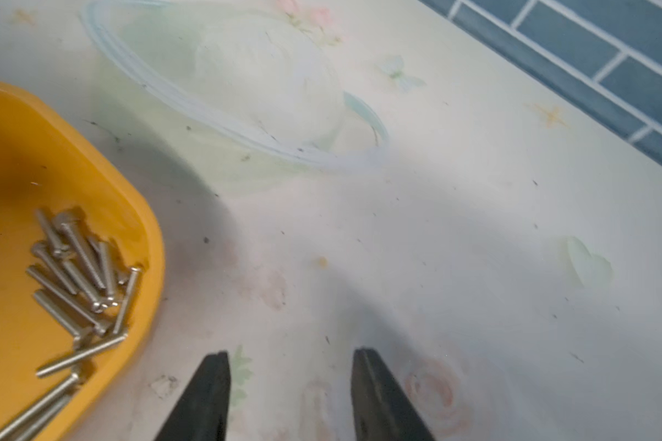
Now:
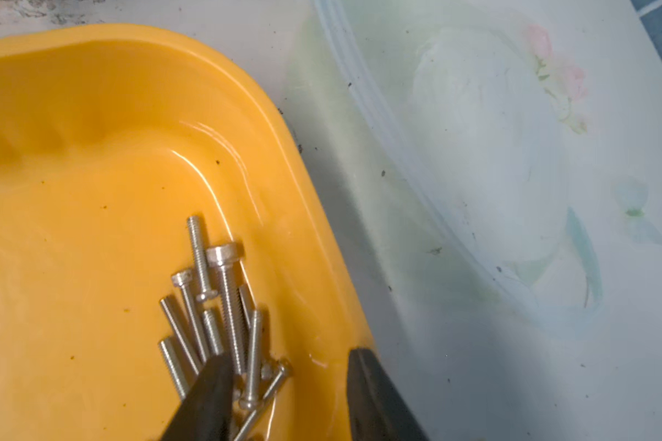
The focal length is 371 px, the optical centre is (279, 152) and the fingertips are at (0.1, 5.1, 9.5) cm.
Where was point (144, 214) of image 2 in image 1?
out of view
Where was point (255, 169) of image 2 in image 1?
[67, 159]
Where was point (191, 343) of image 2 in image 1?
[58, 286]
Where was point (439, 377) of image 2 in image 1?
[275, 233]
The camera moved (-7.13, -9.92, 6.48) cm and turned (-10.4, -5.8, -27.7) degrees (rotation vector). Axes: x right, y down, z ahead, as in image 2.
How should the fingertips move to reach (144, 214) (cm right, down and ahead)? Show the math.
In image 1: out of view, so can't triangulate
Depth ≈ 16.1 cm
Right of the camera ≈ -5.9 cm
Down from the camera ≈ 2.5 cm
From the fingertips = (right, down, depth) - fingertips = (-5.9, 2.5, 16.1) - (0.1, 5.1, 9.5) = (-6.0, -2.6, 6.6) cm
Would the fingertips close on that exact spot? no
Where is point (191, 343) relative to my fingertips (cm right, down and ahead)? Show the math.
In image 1: (58, 286)
Lens distortion: small
Without the rotation = (58, 286) rotated by (10.4, 5.8, 27.7) degrees = (91, 112)
Parallax in y = 112 - 343 = -231 px
Pixels from centre = 112 - 152 = -40 px
Depth = (focal length × move down - pixels from centre × move ahead) / parallax = (371 × (-9.92) - (-40) × 6.48) / (-231) = (-3680.32 - (-259.2)) / (-231) = -3421.12 / (-231) = 14.8 cm
Right of the camera ≈ -3.5 cm
Down from the camera ≈ 7.1 cm
From the fingertips = (right, down, depth) - fingertips = (-3.5, 7.1, 14.8) - (0.1, 5.1, 9.5) = (-3.6, 2.0, 5.3) cm
Would the fingertips close on that exact spot? no
